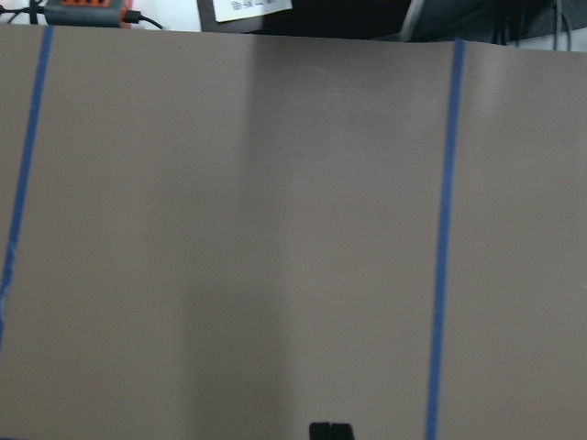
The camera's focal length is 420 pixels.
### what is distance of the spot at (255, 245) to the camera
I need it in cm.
~39.7 cm.

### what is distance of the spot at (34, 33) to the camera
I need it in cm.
~42.7 cm.

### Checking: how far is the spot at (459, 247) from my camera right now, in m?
~0.390 m.

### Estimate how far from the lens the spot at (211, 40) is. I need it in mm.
~419 mm.

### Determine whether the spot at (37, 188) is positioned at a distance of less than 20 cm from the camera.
No.

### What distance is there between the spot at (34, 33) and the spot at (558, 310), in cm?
~57.1 cm.

